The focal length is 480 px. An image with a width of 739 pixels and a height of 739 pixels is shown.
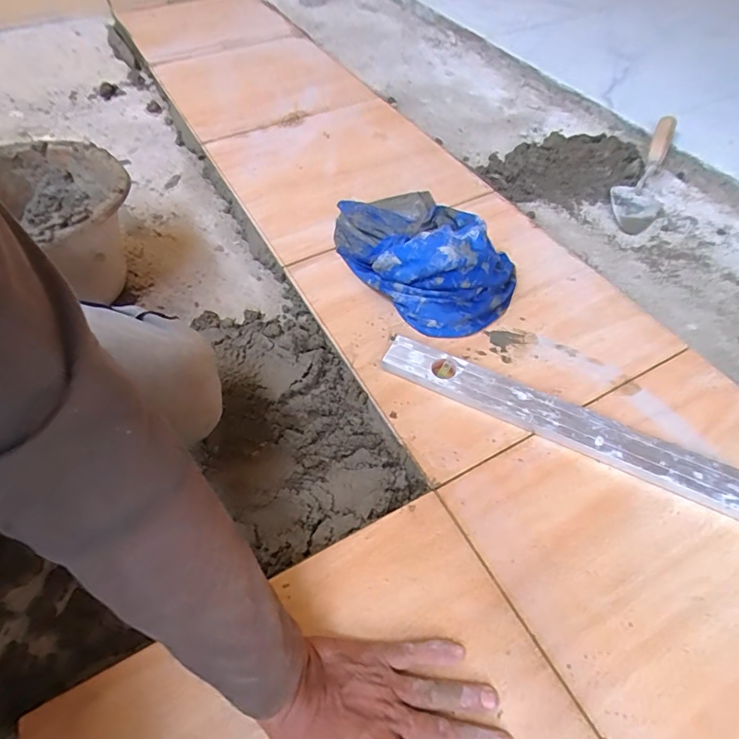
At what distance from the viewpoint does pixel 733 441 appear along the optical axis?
20.89 inches

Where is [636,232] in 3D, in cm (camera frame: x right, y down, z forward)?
(45.1, -23.2, 80.5)

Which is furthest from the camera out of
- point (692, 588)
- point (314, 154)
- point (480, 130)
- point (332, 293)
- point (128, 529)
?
point (480, 130)

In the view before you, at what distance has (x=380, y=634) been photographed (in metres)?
0.41

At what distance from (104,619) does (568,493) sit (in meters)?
0.47

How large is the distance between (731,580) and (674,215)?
0.63 metres

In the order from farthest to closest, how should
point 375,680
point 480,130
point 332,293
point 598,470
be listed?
1. point 480,130
2. point 332,293
3. point 598,470
4. point 375,680

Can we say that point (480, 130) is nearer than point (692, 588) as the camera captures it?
No

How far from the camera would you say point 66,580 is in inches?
18.68

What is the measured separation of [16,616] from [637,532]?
0.60 metres

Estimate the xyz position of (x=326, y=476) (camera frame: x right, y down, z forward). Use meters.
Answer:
(-0.048, 0.118, 0.527)

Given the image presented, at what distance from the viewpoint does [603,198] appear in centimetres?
84.4

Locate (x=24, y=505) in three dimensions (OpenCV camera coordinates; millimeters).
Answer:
(-159, 62, 220)

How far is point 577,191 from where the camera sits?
86.0 cm

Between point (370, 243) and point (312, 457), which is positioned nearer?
point (312, 457)

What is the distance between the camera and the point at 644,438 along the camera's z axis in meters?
0.51

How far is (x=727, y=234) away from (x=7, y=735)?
3.650 feet

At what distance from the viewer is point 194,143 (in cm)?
96.2

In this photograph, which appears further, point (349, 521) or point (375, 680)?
point (349, 521)

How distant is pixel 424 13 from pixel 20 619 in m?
1.74

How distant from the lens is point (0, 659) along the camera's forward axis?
1.421 ft

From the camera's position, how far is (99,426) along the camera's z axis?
0.23 meters

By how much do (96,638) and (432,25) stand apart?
5.540ft
